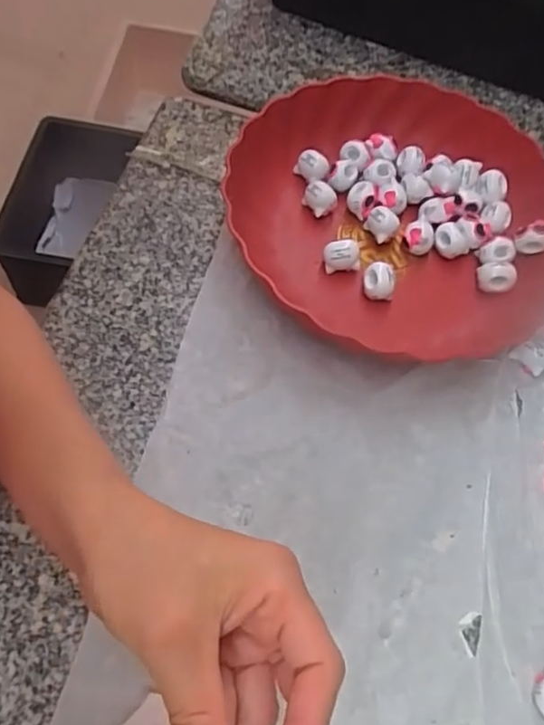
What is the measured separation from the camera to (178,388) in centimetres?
39.0

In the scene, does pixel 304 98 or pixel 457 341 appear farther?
pixel 304 98

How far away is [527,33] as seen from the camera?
0.518 metres

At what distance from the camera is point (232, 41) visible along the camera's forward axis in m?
0.559

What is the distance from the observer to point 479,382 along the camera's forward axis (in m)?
0.418

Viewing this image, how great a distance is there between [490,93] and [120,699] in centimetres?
57.1

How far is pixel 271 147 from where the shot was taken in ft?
1.540

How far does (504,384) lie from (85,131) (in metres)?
1.235

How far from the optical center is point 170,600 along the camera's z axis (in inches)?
7.97

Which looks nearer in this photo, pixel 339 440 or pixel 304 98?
pixel 339 440

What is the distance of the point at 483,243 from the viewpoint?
45.7 centimetres

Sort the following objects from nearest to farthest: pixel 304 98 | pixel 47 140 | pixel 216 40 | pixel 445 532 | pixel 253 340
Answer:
pixel 445 532, pixel 253 340, pixel 304 98, pixel 216 40, pixel 47 140

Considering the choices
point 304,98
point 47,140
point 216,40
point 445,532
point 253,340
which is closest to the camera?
point 445,532

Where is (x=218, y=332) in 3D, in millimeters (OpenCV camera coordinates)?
(-37, -20, 411)

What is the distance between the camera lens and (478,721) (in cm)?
31.2

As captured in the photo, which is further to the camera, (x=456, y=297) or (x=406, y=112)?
(x=406, y=112)

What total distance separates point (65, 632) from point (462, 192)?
1.347 ft

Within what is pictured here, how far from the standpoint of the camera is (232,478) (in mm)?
364

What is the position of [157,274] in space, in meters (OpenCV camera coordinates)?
(-0.083, -0.063, 0.432)

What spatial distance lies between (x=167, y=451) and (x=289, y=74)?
37.5 cm

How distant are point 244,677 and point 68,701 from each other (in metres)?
0.132

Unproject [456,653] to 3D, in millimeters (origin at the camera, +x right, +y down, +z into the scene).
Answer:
(102, 161, 328)

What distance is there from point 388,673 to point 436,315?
240 millimetres
